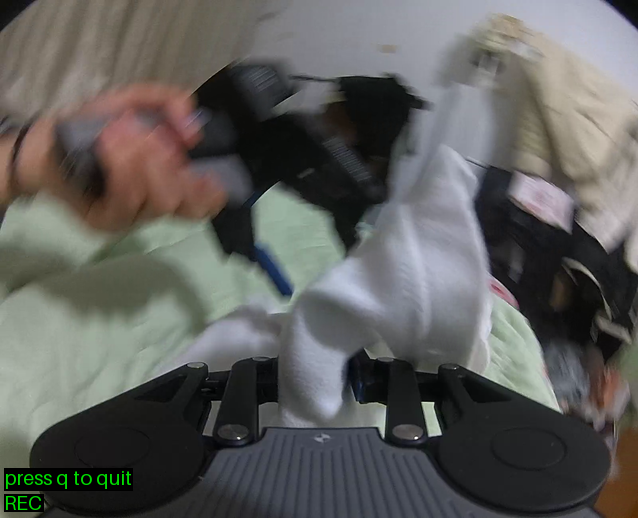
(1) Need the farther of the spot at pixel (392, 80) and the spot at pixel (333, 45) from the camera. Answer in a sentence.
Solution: The spot at pixel (333, 45) sits farther back.
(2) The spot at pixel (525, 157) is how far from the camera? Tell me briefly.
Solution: About 94.3 cm.
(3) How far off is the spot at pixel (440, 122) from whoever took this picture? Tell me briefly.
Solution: Estimated at 123.6 cm.
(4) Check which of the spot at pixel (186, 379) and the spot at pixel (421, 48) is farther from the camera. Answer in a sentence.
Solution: I think the spot at pixel (421, 48).
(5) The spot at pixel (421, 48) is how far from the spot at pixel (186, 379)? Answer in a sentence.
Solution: They're about 167.6 cm apart.
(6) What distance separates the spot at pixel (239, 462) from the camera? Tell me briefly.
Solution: Roughly 4.7 cm from the viewpoint.
